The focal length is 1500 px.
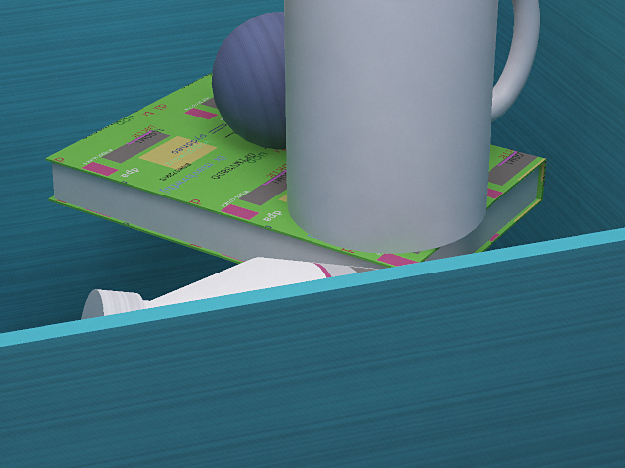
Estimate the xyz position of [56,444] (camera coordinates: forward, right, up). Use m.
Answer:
(0.374, -0.064, -0.053)

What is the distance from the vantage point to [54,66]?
2.434 ft

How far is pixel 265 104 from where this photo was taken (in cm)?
59.4

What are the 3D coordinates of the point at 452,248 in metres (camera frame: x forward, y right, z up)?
(0.569, 0.053, -0.005)

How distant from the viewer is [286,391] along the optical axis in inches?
15.18

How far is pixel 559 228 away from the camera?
2.374ft

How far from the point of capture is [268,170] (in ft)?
1.996

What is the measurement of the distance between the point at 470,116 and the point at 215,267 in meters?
0.309

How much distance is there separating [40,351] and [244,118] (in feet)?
0.832

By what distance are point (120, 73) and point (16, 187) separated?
8.0 cm

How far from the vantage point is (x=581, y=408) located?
1.358ft

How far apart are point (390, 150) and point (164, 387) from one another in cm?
17.7

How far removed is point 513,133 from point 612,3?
0.473 ft

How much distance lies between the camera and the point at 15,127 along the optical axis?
0.750 meters

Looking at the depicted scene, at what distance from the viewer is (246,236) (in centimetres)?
57.3

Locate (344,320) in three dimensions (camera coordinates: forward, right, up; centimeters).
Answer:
(38.1, 0.8, -2.2)

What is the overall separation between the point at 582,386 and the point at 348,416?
67mm

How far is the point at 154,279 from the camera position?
2.651ft
